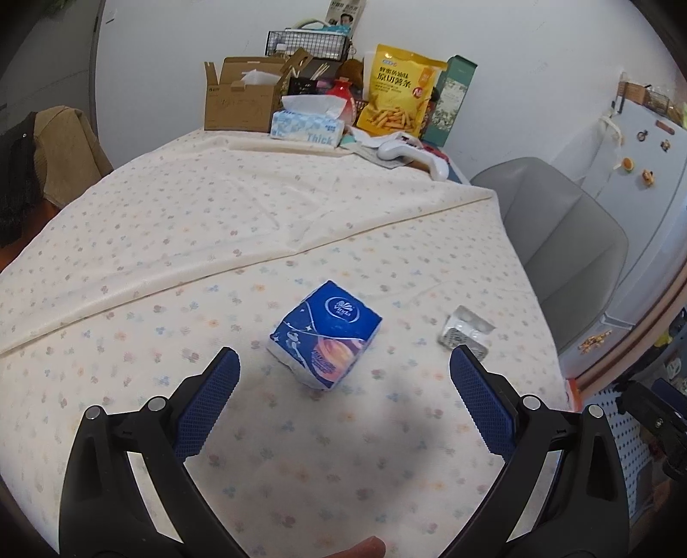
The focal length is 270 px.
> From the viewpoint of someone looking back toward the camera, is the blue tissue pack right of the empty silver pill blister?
Yes.
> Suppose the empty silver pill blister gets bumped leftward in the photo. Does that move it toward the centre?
Yes.
